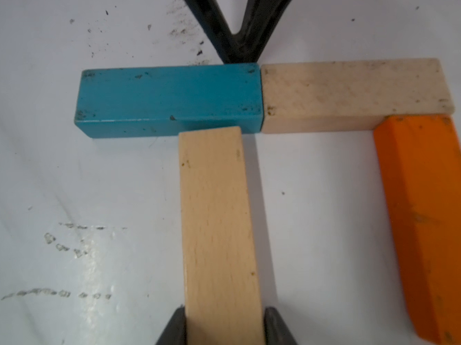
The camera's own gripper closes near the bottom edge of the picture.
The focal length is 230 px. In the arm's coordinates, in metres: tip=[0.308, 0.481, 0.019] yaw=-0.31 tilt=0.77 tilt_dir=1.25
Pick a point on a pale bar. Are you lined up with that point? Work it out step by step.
Pale bar: pixel (220, 244)
Going straight down, the gripper lands at: (225, 323)
Gap right in the image ≈ -0.003 m
Gap up in the image ≈ 0.029 m
Image right, in the arm's axes = (cos(yaw), sin(yaw)) = (cos(-0.31), sin(-0.31)) = (0.952, -0.305)
Image up, in the arm's axes = (-sin(yaw), cos(yaw)) = (0.305, 0.952)
Move = gap right · image right + gap up · image up = -0.003 · (0.952, -0.305) + 0.029 · (0.305, 0.952) = (0.006, 0.029) m
Goal = tip + move = (0.308, 0.481) + (0.006, 0.029) = (0.314, 0.510) m
Distance to move = √(0.006² + 0.029²) = 0.030 m
Lined up (within 0.02 m)? 0.030 ≥ 0.02, so no
